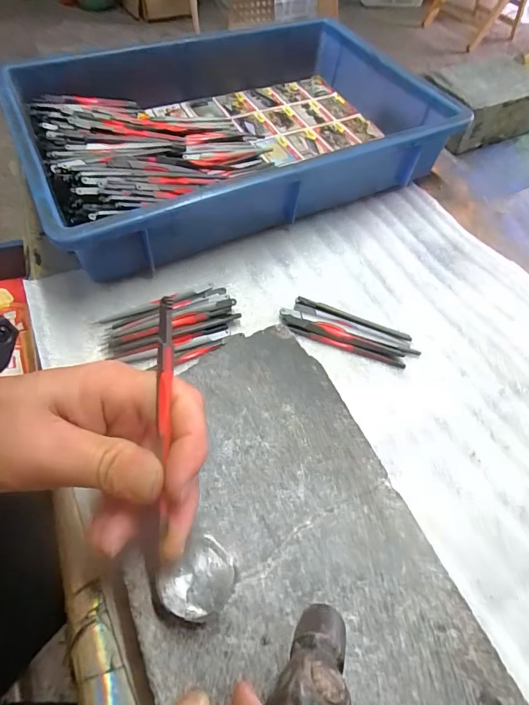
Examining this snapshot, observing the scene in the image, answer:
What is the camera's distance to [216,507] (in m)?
0.234

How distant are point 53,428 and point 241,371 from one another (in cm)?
12.4

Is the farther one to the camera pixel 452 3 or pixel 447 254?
pixel 452 3

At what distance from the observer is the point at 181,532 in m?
0.184

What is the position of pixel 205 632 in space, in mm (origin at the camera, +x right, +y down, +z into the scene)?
(-28, 132, 206)

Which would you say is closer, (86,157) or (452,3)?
(86,157)

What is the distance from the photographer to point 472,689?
0.203m

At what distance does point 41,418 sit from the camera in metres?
0.178

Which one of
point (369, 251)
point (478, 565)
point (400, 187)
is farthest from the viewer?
point (400, 187)

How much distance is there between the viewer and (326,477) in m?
0.245

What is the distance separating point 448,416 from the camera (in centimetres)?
33.0

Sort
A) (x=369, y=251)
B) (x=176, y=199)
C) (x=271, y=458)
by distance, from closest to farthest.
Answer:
(x=271, y=458) < (x=176, y=199) < (x=369, y=251)

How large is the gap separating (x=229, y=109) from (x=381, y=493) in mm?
512

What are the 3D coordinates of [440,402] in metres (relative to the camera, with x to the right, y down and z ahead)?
(0.139, 0.039, 0.335)

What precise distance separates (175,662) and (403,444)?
0.653 ft

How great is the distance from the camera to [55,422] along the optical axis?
180mm

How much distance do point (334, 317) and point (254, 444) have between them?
0.521 ft

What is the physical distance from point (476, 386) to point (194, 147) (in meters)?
0.371

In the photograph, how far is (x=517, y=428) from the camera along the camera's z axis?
12.97 inches

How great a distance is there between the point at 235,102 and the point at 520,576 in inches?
23.29

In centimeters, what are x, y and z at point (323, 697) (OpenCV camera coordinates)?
(1.7, 10.0, 12.9)

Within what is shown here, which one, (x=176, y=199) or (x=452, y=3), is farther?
(x=452, y=3)

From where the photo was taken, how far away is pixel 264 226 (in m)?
0.417
